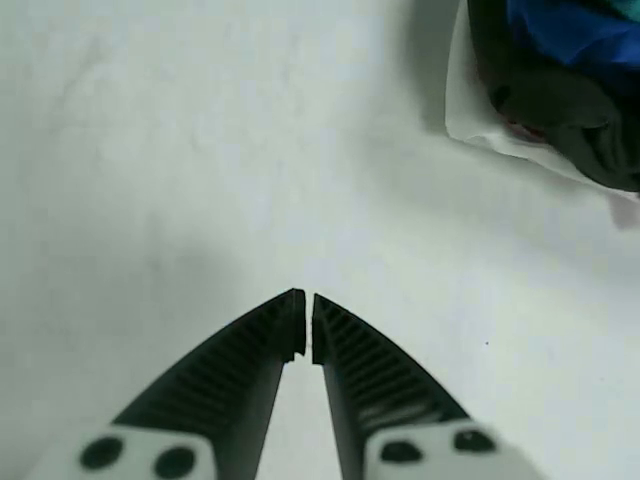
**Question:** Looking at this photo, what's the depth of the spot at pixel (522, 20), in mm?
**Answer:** 163

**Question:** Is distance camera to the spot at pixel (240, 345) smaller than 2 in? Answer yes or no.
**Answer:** No.

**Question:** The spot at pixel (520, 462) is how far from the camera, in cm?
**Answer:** 7.3

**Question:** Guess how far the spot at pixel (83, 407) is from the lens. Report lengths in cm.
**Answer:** 16.4

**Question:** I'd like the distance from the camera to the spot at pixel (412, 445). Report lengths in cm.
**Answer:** 7.6

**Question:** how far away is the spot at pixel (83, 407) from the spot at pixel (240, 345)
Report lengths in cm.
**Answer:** 9.6

